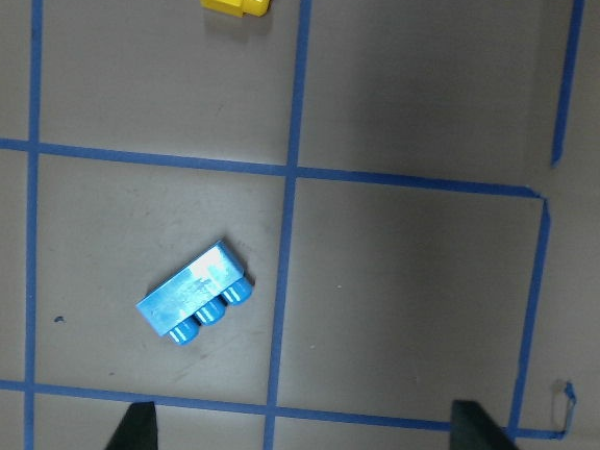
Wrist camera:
1. Would you mind estimating how wide the blue block at [194, 297] is? No need to be exact. Reply in plain English.
Measured across, the blue block at [194, 297] comes to 58 mm.
2. What's the z-distance of the blue block at [194, 297] from the camera? No need to be exact. Reply in plain English.
The blue block at [194, 297] has a depth from the camera of 433 mm.
3. Please estimate the real-world length of the blue block at [194, 297], taking its longest visible dimension. No need to be exact. Reply in plain English.
The real-world length of the blue block at [194, 297] comes to approximately 97 mm.
4. the depth at the yellow block at [238, 0]? No need to be exact. Reply in plain English.
The distance from the camera to the yellow block at [238, 0] comes out to 400 mm.
